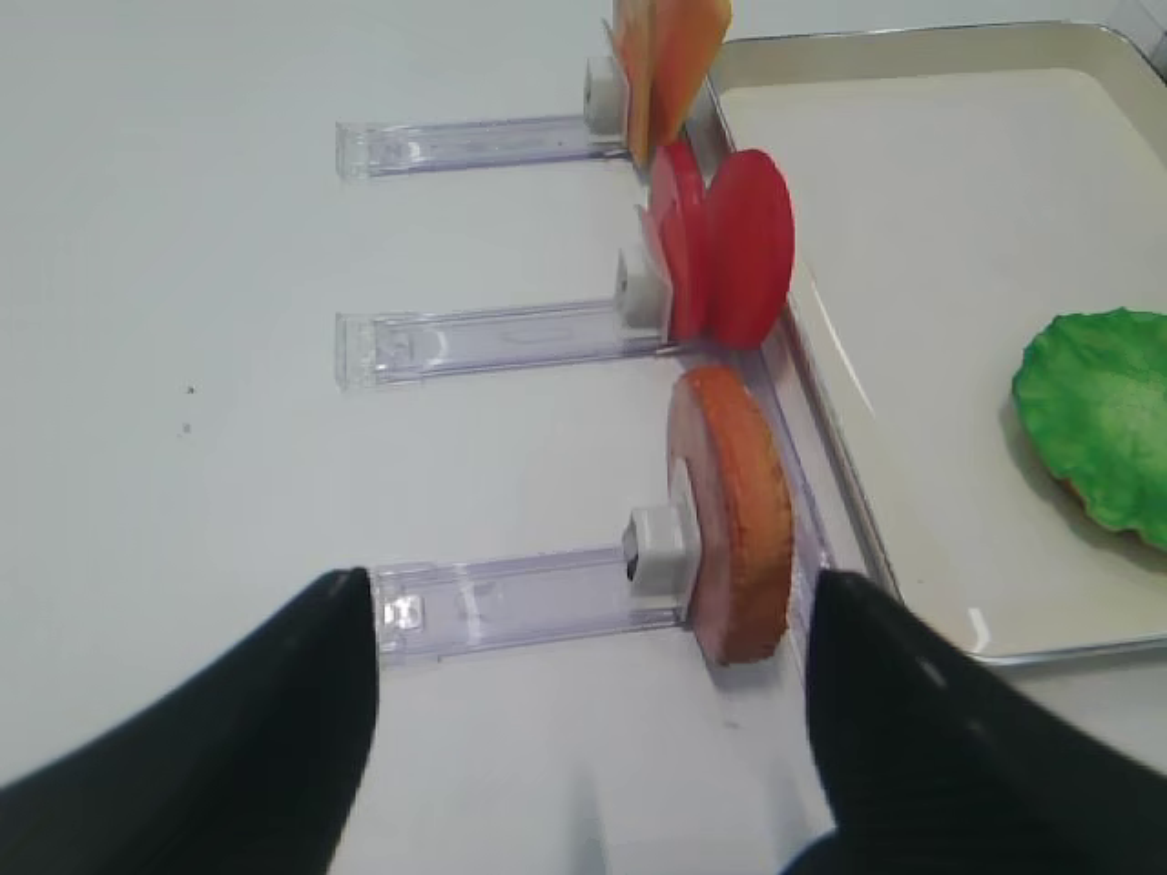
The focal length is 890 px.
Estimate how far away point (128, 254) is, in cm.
42.9
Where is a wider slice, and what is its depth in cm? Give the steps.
Position in the image: (719, 432)
Endpoints: (714, 367), (754, 660)
Apparent size = sqrt((754 - 714)**2 + (660 - 367)**2) = 296 px
Physical size ~ 9.1 cm
Distance from the camera = focal length * physical size / apparent size = 890 * 9.1 / 296 = 27.4 cm
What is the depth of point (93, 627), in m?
0.321
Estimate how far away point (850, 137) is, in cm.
49.1
